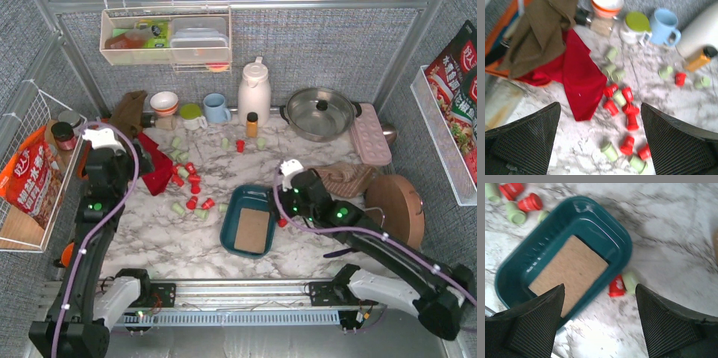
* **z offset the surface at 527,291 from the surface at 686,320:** 250 millimetres
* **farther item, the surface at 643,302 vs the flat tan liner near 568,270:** the flat tan liner near 568,270
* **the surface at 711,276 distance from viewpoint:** 292 millimetres
